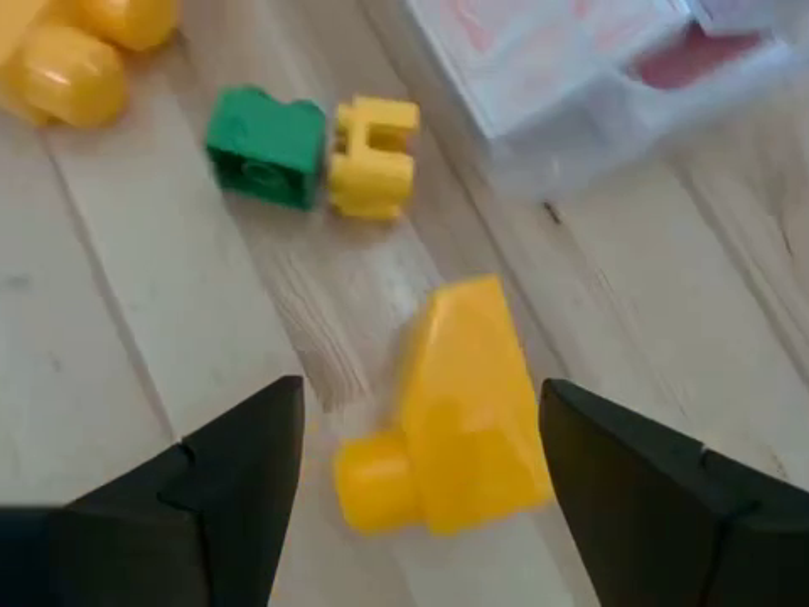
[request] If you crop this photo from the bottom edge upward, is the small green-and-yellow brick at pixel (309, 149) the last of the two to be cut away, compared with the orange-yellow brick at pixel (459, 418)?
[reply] yes
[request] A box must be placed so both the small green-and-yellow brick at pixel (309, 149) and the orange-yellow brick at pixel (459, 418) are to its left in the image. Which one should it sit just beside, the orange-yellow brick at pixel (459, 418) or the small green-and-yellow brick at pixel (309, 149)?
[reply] the orange-yellow brick
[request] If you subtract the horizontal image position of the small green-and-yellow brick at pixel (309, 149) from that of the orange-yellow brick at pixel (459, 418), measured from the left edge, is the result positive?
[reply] yes
